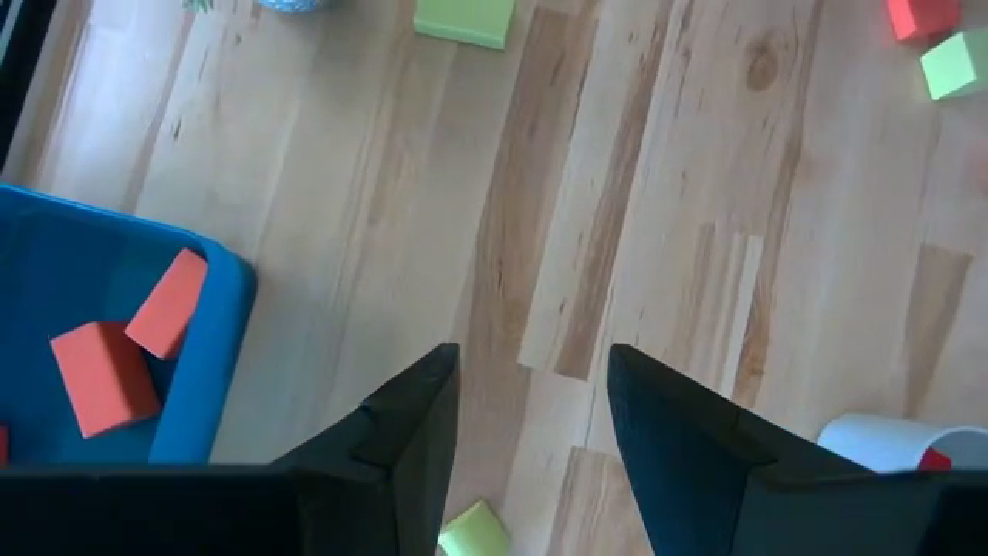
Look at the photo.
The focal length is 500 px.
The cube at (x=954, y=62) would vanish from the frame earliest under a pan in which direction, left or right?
Left
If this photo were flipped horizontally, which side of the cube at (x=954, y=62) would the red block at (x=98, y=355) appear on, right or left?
Right
